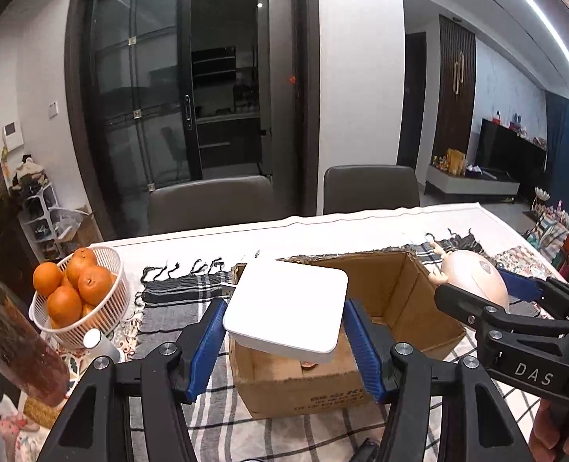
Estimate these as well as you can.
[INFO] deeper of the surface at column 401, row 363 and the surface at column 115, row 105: The surface at column 115, row 105.
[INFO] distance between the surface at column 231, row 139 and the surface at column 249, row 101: 0.64 metres.
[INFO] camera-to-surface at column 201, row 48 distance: 2.43 metres.
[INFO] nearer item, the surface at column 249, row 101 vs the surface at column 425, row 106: The surface at column 425, row 106.
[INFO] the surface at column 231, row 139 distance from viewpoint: 3.05 metres.
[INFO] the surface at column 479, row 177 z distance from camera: 2.18 metres.
